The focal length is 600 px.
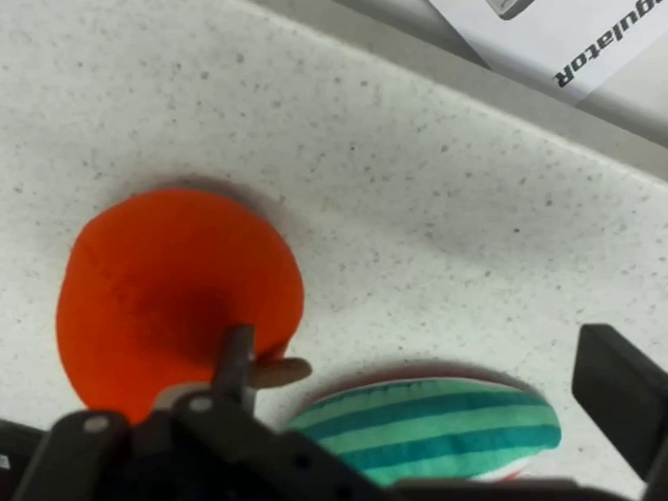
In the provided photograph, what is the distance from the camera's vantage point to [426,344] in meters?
0.247

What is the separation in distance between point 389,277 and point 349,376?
63 mm

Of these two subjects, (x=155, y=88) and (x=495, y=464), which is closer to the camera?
(x=155, y=88)

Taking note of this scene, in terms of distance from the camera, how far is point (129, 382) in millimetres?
172

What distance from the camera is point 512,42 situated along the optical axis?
0.310m

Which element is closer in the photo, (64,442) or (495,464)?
(64,442)

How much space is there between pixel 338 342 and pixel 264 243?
0.079 metres

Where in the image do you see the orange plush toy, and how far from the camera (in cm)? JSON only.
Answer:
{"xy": [171, 292], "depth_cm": 17.3}

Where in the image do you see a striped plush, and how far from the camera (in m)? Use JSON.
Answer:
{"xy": [426, 427], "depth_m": 0.228}

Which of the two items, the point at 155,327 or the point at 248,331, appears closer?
the point at 248,331

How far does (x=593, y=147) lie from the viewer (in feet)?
0.616

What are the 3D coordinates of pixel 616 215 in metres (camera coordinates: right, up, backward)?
(0.089, 0.011, -0.198)

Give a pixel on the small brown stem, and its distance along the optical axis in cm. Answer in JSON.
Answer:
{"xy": [285, 372], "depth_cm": 18.3}

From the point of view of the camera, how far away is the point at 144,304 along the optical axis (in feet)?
0.561

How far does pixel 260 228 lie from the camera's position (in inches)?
7.58

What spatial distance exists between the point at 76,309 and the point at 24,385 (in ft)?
0.541

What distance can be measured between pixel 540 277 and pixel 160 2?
15.3 centimetres

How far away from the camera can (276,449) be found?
94 millimetres

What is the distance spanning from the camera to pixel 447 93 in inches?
7.04

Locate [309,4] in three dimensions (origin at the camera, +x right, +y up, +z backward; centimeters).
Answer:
(-0.7, 7.3, -18.0)
